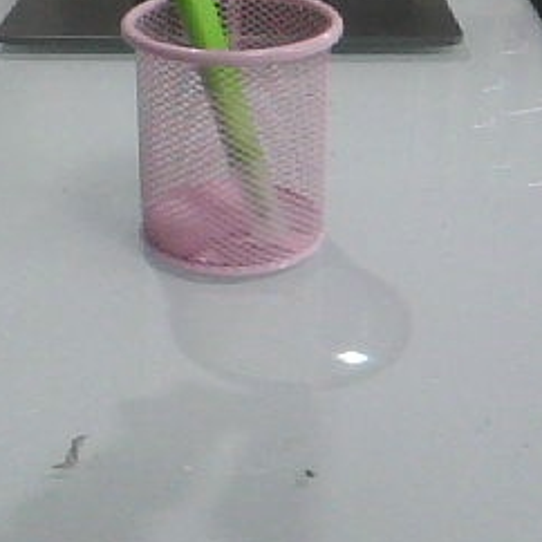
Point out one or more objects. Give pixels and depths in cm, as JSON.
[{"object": "green highlighter pen", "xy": [198, 1], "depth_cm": 46.8}, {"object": "pink mesh pen holder", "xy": [234, 83], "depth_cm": 41.9}]
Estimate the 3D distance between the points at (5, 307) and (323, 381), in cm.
13.3
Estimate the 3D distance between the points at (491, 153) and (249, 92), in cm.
19.8
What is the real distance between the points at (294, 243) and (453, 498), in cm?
14.3
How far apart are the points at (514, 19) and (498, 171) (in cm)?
25.9
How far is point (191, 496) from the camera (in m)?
0.342
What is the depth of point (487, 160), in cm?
56.3
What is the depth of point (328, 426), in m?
0.370
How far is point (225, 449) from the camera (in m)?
0.361
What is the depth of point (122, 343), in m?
0.417
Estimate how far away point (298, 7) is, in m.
0.476
